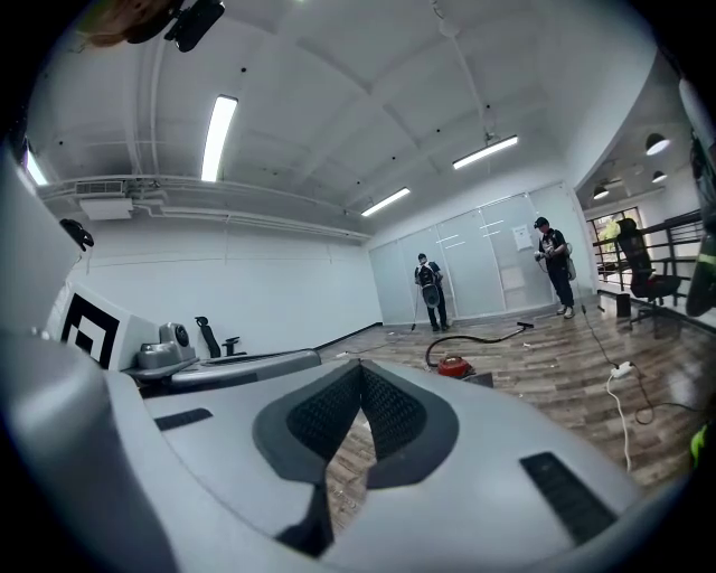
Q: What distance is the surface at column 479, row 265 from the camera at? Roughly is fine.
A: roughly 3.23 m
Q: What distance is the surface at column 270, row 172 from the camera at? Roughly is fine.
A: roughly 2.84 m
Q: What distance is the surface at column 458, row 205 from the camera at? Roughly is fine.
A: roughly 3.38 m
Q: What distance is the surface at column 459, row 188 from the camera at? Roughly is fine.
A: roughly 3.30 m
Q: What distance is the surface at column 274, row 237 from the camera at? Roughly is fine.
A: roughly 3.39 m
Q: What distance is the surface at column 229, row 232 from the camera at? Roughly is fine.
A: roughly 2.72 m
